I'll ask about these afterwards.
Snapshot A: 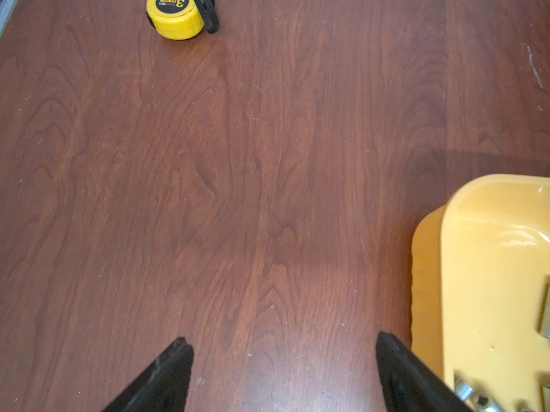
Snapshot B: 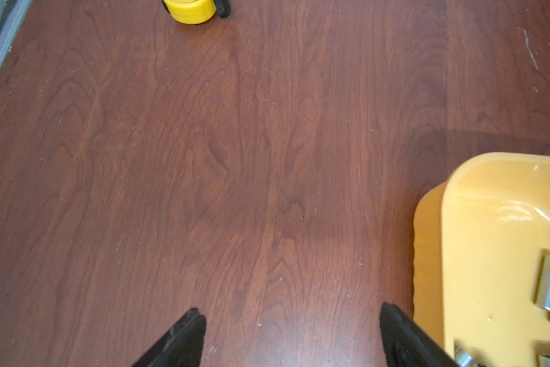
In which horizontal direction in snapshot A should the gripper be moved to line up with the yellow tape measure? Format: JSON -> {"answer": "left"}
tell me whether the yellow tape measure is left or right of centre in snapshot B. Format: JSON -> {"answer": "left"}
